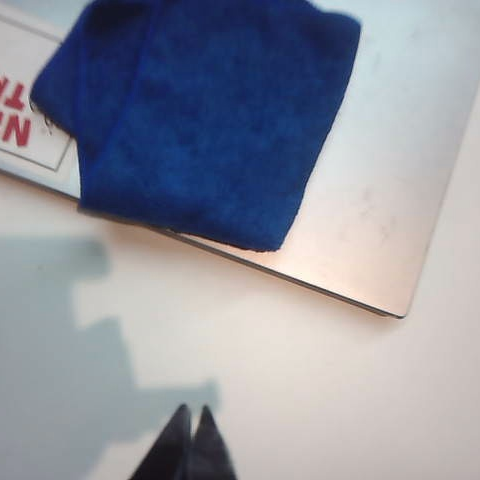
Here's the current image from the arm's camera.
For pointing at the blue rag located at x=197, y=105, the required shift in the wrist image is up.
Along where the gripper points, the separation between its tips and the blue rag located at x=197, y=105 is 21 cm.
